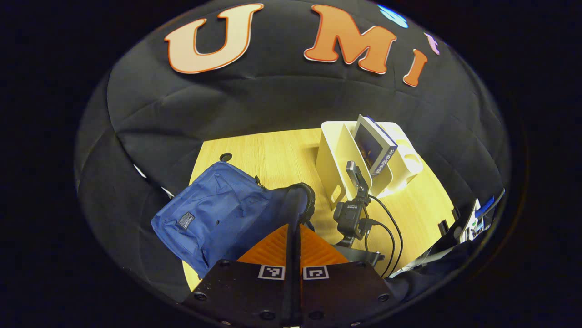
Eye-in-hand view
> Camera distance of the point at (316, 105)?
Approx. 21.9 inches
> Camera distance of the point at (232, 87)?
Approx. 16.3 inches
> Camera distance of the point at (220, 215)?
Approx. 12.3 inches
> Camera distance of the point at (299, 150)?
Approx. 23.9 inches
> Camera distance of the point at (266, 90)?
Approx. 18.1 inches
> Camera distance of the point at (237, 64)?
Approx. 13.0 inches
